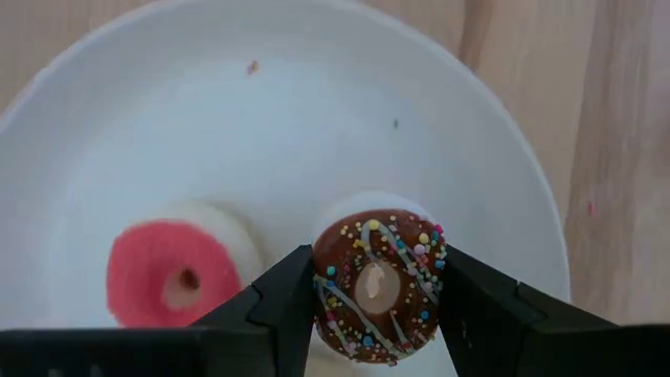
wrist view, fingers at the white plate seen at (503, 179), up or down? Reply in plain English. Nudge it up.
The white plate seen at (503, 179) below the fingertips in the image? No.
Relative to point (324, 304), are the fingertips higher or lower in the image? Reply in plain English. In the image, the fingertips appear higher than point (324, 304).
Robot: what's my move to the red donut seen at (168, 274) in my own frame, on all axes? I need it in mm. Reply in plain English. Approximately 63 mm to the left, 5 mm down and 7 mm back.
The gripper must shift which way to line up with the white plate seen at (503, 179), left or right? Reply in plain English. Should be right.
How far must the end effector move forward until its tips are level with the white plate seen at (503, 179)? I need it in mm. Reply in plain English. That'd be 10 mm.
